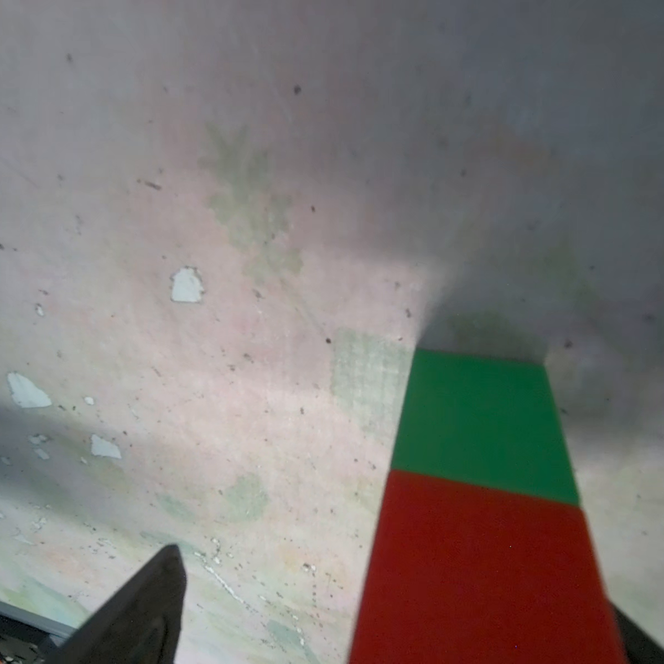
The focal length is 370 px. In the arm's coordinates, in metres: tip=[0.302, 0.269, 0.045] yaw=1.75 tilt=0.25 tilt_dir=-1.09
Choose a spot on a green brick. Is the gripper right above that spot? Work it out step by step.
Green brick: pixel (462, 418)
Going straight down, the gripper lands at: (371, 453)
Gap right in the image ≈ 0.022 m
Gap up in the image ≈ 0.039 m
Image right, in the arm's axes = (cos(yaw), sin(yaw)) = (cos(1.75), sin(1.75)) = (-0.178, 0.984)
Image up, in the arm's axes = (-sin(yaw), cos(yaw)) = (-0.984, -0.178)
Move = gap right × image right + gap up × image up = 0.022 × (-0.178, 0.984) + 0.039 × (-0.984, -0.178) = (-0.042, 0.015) m
New position = tip + move = (0.302, 0.269) + (-0.042, 0.015) = (0.260, 0.284) m
Length of the move = √((-0.042)² + 0.015²) = 0.045 m
Lined up (within 0.02 m)? 0.045 ≥ 0.02, so no
